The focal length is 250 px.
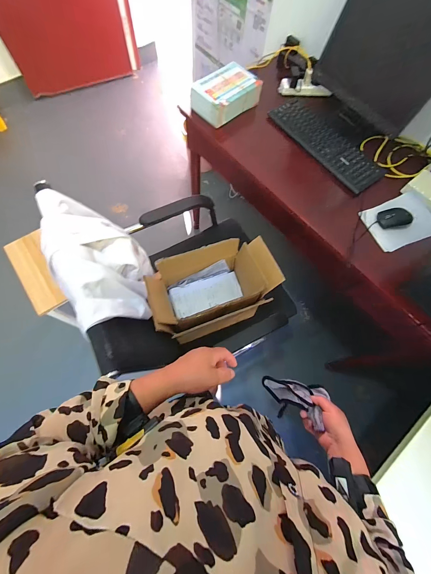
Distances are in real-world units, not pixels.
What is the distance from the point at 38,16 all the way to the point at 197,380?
89.93 inches

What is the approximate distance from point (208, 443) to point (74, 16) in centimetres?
237.9

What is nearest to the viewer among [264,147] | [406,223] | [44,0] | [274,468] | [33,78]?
[274,468]

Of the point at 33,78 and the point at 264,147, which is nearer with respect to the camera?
the point at 264,147

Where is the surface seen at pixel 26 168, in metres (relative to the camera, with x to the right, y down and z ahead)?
(-1.356, -0.854, 1.831)

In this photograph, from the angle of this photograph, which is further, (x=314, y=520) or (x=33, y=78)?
(x=33, y=78)

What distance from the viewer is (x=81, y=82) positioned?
180.7 centimetres

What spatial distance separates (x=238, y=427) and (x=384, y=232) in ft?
2.43

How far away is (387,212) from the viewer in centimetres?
74.0

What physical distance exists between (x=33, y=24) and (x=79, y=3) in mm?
298

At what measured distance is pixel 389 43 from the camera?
704 mm

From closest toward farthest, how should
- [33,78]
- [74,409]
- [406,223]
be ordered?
1. [74,409]
2. [406,223]
3. [33,78]

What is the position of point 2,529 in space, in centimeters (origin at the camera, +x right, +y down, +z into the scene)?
(-12.0, 13.6, 14.3)

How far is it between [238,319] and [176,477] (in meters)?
0.68

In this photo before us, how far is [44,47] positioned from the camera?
1585 millimetres

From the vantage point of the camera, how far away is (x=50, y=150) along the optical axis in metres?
1.80

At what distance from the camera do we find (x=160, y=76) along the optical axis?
2.04m

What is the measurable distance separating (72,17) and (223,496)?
2415mm

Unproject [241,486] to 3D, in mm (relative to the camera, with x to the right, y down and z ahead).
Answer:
(21, 165, 211)

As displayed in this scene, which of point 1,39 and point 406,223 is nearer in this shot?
point 406,223

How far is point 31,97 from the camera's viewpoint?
67.98 inches

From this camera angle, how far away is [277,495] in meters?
0.23

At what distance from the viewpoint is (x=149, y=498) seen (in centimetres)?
17.6
